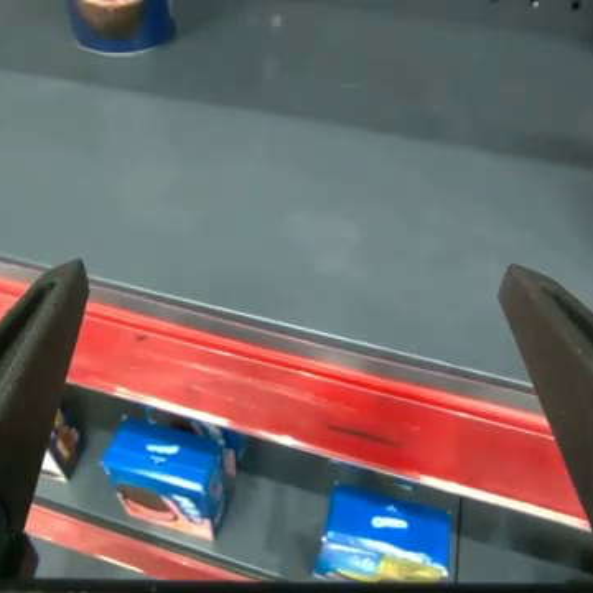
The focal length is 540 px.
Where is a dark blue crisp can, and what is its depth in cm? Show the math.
Pixel: (121, 27)
Edge pixels: (73, 27), (173, 27)
Apparent size = 173 - 73 = 100 px
Physical size ~ 5.5 cm
Distance from the camera = focal length * physical size / apparent size = 540 * 5.5 / 100 = 29.7 cm
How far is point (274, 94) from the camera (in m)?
0.270
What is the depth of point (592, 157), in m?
0.240
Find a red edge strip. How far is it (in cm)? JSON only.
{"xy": [468, 445], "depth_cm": 17.9}
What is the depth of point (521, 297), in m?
0.112
